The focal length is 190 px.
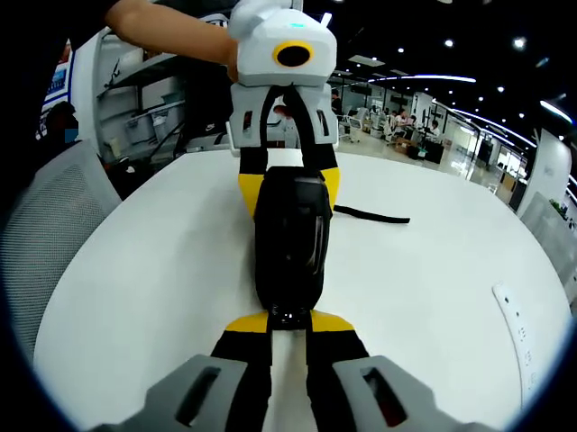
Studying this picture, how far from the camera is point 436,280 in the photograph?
0.496ft

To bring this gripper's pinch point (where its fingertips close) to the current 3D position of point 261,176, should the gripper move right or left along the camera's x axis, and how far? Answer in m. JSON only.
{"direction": "left", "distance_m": 0.028}

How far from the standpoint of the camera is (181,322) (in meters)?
0.112

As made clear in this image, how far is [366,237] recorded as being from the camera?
0.204 metres

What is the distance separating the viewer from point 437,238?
20.5cm

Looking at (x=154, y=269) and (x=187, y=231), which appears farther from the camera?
(x=187, y=231)

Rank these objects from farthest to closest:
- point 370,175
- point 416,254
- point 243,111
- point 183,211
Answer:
point 370,175, point 183,211, point 416,254, point 243,111

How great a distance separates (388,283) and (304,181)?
0.396 feet

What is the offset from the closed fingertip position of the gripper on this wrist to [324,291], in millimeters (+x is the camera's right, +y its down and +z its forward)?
(22, -7, 21)

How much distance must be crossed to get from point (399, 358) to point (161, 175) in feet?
1.538

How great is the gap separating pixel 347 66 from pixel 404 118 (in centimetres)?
238.5

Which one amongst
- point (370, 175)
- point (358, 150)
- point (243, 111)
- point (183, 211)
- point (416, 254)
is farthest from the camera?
point (358, 150)

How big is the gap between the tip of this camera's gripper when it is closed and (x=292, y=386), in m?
0.056

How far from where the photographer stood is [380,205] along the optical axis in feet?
0.859

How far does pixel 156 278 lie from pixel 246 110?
6.71 inches

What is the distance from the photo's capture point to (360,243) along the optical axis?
0.640ft

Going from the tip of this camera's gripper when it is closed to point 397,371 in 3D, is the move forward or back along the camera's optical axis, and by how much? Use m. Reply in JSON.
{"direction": "back", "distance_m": 0.081}

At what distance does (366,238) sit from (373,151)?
156.60 inches

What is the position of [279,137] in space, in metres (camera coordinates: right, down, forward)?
(-0.062, -0.434, 0.891)

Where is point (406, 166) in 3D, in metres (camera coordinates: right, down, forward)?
(0.317, -0.158, 0.448)

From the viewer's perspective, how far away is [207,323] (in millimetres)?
116

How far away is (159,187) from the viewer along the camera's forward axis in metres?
0.285

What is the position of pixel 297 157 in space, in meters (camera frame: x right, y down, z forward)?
(0.011, -0.148, 0.415)

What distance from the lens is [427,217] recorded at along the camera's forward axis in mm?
247

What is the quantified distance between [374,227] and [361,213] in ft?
0.080

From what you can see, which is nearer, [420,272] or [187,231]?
[420,272]

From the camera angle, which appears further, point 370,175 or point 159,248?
point 370,175
